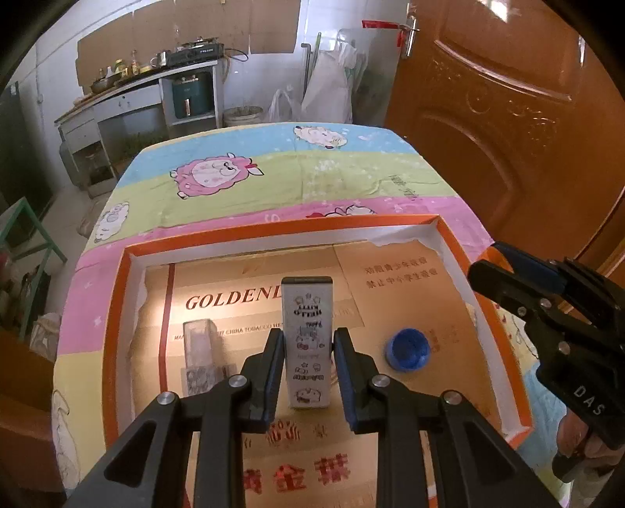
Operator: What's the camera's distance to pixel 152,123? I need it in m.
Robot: 1.160 metres
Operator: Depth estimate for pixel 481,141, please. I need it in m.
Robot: 0.428 metres
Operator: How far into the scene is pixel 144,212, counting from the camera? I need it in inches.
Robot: 9.2 inches
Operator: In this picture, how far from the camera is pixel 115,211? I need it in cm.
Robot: 23.3 centimetres
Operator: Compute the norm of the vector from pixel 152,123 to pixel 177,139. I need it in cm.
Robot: 141.6 centimetres
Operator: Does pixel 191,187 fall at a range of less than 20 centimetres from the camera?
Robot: No
